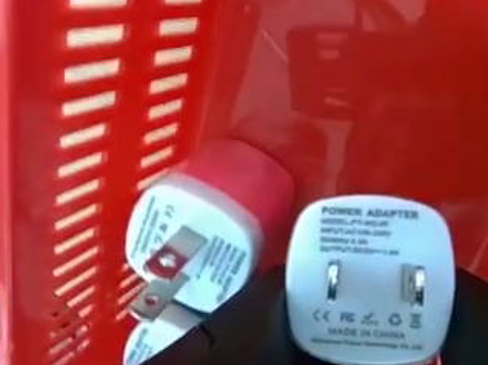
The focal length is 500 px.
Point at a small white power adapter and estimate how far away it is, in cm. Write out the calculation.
Location: (370, 256)
Edges: (287, 282), (453, 282)
Size in pixels = 453 − 287 = 166 px
Actual size ≈ 2.9 cm
Depth = focal length × actual size / size in pixels = 500 × 2.9 / 166 = 8.7 cm
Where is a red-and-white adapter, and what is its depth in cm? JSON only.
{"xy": [213, 208], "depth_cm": 11.1}
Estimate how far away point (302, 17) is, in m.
0.117
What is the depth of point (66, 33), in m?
0.092
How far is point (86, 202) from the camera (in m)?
0.116
